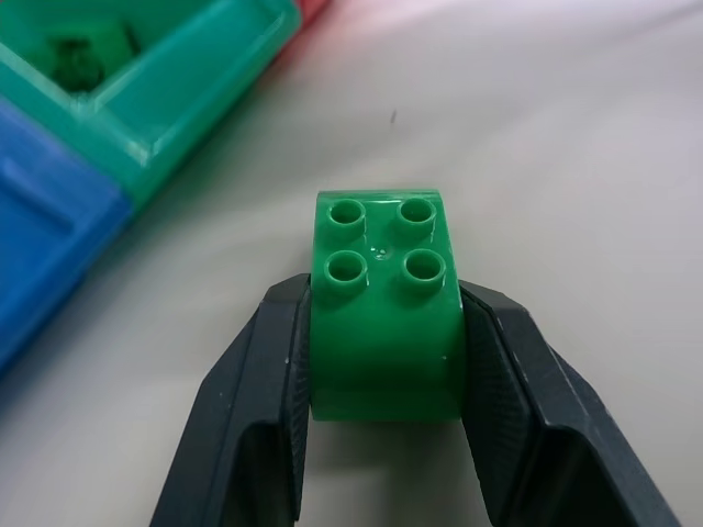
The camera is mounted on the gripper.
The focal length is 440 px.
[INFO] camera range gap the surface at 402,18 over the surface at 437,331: 18 cm
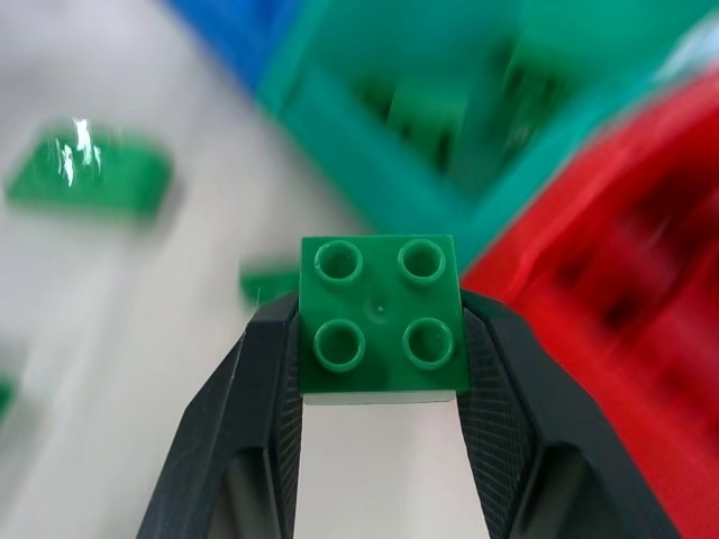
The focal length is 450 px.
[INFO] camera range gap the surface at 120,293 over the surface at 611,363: 6 cm
